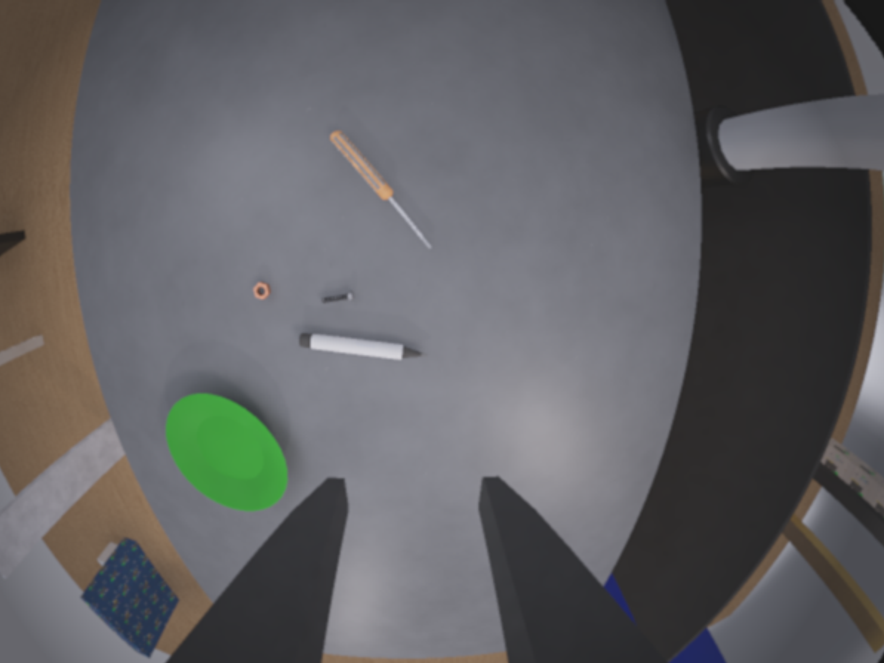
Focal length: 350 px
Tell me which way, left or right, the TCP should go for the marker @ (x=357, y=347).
Left.
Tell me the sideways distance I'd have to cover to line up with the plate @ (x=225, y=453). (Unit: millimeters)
204mm left.
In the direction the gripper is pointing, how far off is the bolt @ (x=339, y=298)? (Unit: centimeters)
19.5cm.
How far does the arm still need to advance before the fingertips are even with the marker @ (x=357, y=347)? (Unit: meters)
0.189m.
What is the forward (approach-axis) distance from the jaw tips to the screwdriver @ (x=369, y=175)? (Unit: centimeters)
19.0cm.
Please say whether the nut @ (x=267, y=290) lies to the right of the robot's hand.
No.
